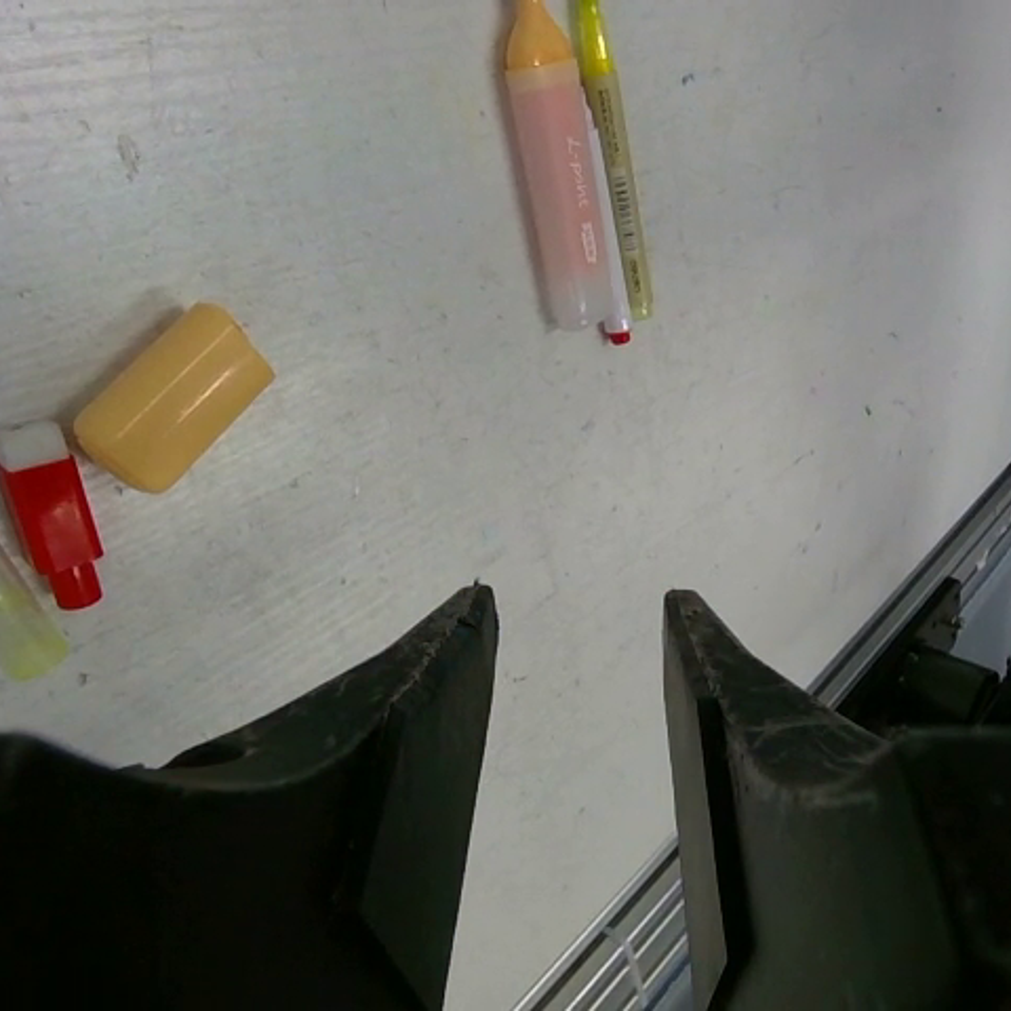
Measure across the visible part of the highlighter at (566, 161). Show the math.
Physical size ≈ 2.2 cm
Edge pixels: (524, 169), (592, 157)
Size in the image = √((592 - 524)² + (169 - 157)²) = 69 px
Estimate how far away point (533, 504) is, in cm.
29.2
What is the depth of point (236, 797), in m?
0.05
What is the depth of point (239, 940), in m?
0.06
